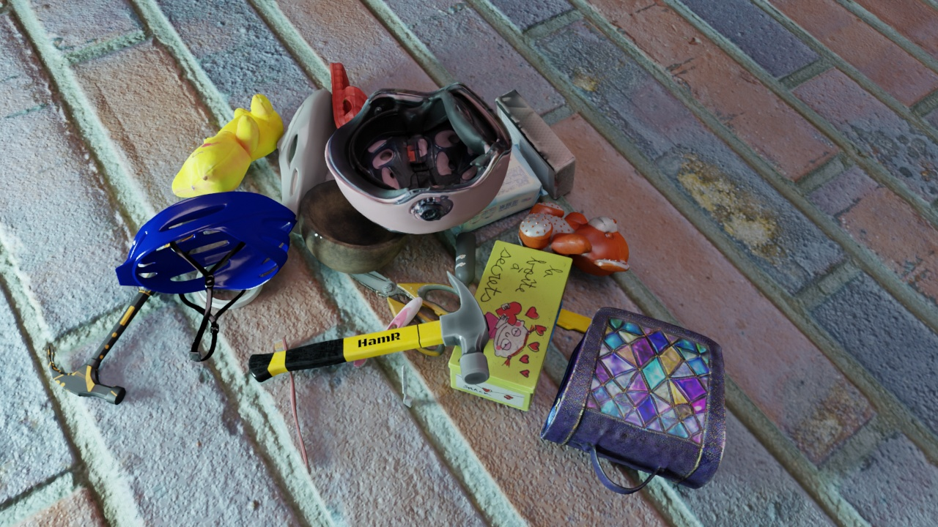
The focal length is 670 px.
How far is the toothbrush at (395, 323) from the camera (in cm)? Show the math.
Edges: (421, 298), (358, 367)
Physical size parallel to the image plane ≈ 13.3 cm
Apparent size = sqrt((421 - 358)^2 + (367 - 298)^2) = 93 px
Distance from the camera = focal length * physical size / apparent size = 670 * 13.3 / 93 = 95.8 cm
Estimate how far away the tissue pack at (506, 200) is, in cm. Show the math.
Edges: (517, 146), (453, 233)
Physical size parallel to the image plane ≈ 17.5 cm
Apparent size = sqrt((517 - 453)^2 + (233 - 146)^2) = 108 px
Distance from the camera = focal length * physical size / apparent size = 670 * 17.5 / 108 = 108.6 cm
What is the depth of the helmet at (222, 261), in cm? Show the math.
Edges: (295, 221), (191, 354)
Physical size parallel to the image plane ≈ 22.4 cm
Apparent size = sqrt((295 - 191)^2 + (354 - 221)^2) = 169 px
Distance from the camera = focal length * physical size / apparent size = 670 * 22.4 / 169 = 88.8 cm
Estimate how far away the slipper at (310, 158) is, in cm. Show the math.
Edges: (314, 92), (296, 214)
Physical size parallel to the image plane ≈ 19.6 cm
Apparent size = sqrt((314 - 296)^2 + (214 - 92)^2) = 123 px
Distance from the camera = focal length * physical size / apparent size = 670 * 19.6 / 123 = 106.8 cm
